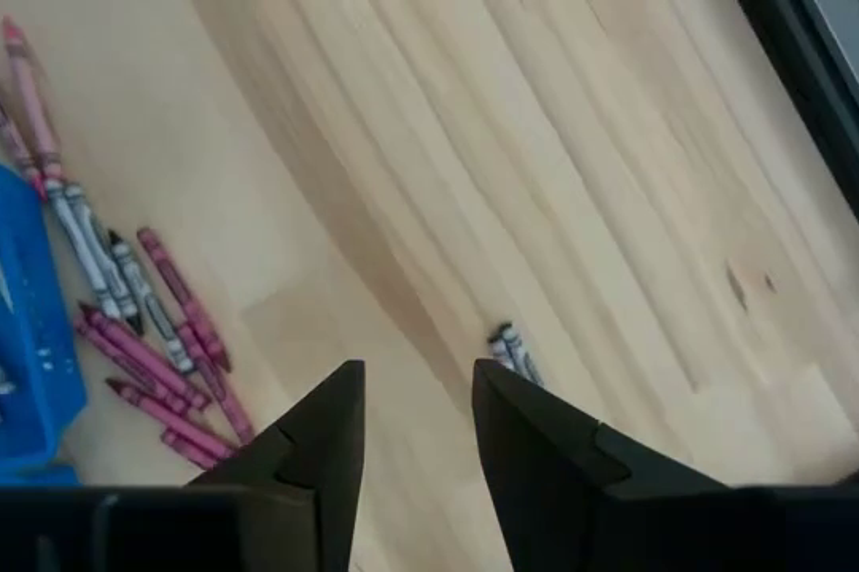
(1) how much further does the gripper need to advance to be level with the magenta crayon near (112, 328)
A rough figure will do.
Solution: Along where the gripper points, the separation between its tips and the magenta crayon near (112, 328) is 6 inches.
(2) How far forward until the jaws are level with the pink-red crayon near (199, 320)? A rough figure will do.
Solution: The gripper's remaining advance to be level with the pink-red crayon near (199, 320) is 7 inches.
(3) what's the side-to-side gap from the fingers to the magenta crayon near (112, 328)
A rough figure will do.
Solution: Seen from the wrist camera, the magenta crayon near (112, 328) is offset from the fingertips by 6 inches left.
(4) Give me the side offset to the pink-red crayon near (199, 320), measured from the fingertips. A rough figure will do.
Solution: The sideways correction needed to align the end effector with the pink-red crayon near (199, 320) is 4 inches left.
